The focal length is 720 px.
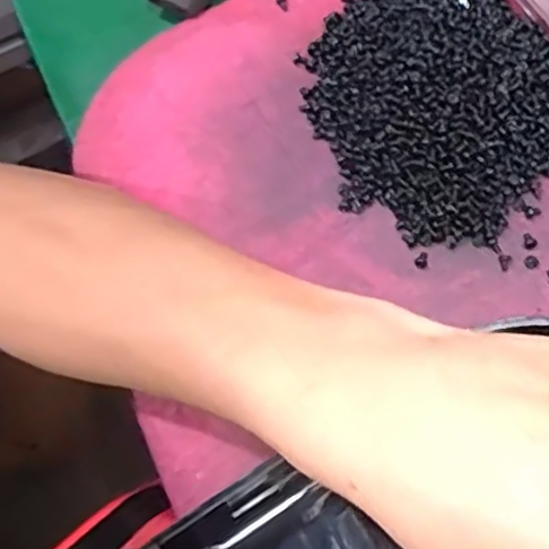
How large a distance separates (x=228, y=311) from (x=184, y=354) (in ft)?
0.056

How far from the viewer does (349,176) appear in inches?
11.63

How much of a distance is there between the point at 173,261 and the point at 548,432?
0.403 feet

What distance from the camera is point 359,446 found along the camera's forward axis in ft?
0.621

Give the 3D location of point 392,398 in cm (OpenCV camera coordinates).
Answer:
(3.1, 3.2, 19.0)

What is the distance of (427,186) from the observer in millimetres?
283

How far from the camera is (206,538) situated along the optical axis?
0.845 feet

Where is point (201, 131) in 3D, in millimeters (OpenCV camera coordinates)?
(-30, -62, 314)

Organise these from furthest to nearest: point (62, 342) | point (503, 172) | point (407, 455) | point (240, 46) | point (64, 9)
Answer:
point (64, 9), point (240, 46), point (503, 172), point (62, 342), point (407, 455)

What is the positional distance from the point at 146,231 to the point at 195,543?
0.341ft

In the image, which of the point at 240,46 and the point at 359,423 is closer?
the point at 359,423

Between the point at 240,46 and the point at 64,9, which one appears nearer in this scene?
the point at 240,46

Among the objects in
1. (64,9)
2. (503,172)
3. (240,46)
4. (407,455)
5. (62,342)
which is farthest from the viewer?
(64,9)

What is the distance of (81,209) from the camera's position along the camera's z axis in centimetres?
26.7

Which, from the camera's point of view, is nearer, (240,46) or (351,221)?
(351,221)

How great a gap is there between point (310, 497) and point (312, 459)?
0.067 m

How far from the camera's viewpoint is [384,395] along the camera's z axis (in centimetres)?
19.1

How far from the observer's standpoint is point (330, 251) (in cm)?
28.7

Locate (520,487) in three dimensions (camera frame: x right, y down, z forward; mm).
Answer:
(59, 50, 171)

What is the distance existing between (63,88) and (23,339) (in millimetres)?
161

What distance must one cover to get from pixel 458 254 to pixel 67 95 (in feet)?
0.713

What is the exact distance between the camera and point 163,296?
0.227 m

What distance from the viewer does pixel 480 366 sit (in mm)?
194
